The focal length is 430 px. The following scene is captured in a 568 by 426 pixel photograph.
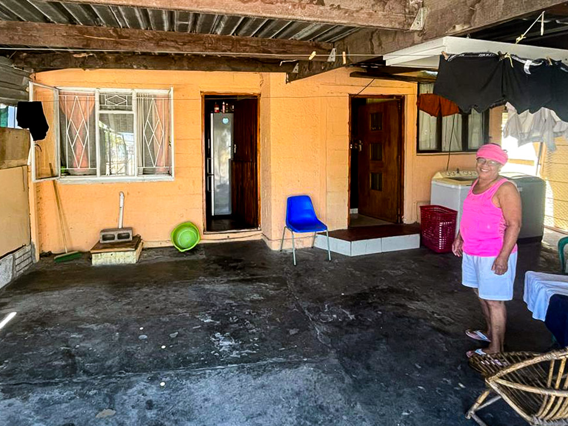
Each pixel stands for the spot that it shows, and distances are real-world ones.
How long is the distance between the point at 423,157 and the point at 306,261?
2608 mm

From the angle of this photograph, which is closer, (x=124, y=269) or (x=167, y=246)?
(x=124, y=269)

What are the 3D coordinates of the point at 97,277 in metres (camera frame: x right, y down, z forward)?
(-2.07, 0.72, 4.68)

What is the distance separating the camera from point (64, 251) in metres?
5.52

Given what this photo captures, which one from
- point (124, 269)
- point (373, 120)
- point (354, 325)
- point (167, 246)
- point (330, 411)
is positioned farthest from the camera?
point (373, 120)

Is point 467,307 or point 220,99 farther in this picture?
point 220,99

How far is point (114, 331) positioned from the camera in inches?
133

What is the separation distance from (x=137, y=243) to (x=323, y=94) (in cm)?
319

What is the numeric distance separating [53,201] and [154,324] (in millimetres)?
2902

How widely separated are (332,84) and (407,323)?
11.7 feet

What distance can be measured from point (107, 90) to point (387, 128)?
407 cm

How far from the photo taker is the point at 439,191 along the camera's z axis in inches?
246

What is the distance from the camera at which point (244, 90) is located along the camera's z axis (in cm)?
590

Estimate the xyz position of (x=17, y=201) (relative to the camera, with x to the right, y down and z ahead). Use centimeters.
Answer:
(-306, -13, 480)

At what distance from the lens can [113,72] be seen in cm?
537

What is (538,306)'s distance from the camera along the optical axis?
261 centimetres

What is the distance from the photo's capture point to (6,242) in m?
4.50

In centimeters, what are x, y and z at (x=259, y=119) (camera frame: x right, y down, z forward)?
(-34, -131, 604)

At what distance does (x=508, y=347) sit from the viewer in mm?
3199

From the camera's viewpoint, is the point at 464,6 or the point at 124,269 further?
the point at 124,269

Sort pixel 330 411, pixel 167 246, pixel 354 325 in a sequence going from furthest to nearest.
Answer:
pixel 167 246 → pixel 354 325 → pixel 330 411

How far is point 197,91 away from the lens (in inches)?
227

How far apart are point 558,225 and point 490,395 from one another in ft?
19.9
